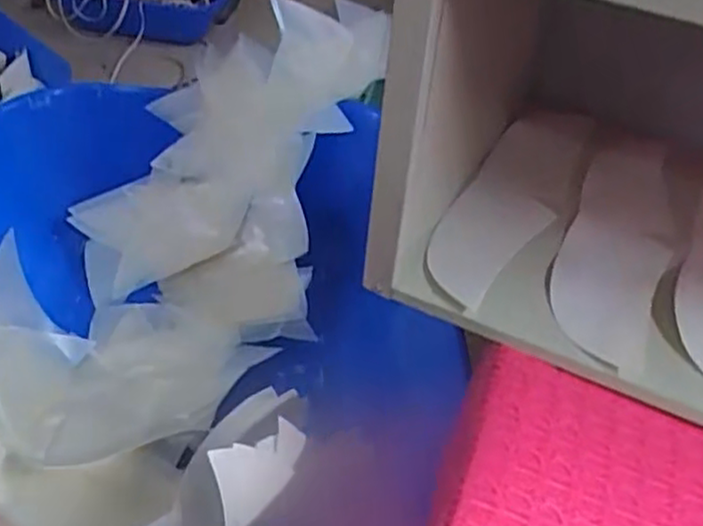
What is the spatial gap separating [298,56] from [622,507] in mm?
669

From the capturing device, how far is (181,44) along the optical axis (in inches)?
103.12

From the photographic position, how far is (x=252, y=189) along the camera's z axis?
0.883m

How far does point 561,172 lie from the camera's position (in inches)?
21.38

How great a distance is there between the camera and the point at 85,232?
2.900 ft

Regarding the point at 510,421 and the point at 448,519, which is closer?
the point at 448,519

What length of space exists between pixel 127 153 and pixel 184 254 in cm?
14.6

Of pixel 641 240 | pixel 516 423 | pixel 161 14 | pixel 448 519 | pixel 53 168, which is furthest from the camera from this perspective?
pixel 161 14

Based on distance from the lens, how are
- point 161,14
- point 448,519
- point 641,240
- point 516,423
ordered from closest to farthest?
point 448,519
point 516,423
point 641,240
point 161,14

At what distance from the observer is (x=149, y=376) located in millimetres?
753

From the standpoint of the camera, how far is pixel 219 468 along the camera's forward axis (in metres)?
0.453

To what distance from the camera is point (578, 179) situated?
1.779 ft

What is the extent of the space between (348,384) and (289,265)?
0.160 m

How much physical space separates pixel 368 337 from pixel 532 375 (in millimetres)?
440

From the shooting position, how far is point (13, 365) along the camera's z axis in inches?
27.42

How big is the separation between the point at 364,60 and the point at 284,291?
0.301 meters

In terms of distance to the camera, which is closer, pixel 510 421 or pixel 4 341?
pixel 510 421

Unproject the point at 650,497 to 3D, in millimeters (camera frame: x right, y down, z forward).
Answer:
(150, 117, 370)

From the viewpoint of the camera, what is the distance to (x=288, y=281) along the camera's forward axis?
0.848 meters

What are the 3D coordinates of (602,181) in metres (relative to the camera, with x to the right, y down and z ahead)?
(0.190, -0.062, 0.545)

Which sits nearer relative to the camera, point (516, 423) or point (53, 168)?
point (516, 423)

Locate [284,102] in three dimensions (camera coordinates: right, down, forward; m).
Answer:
(-0.085, -0.201, 0.884)

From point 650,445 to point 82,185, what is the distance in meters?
0.725
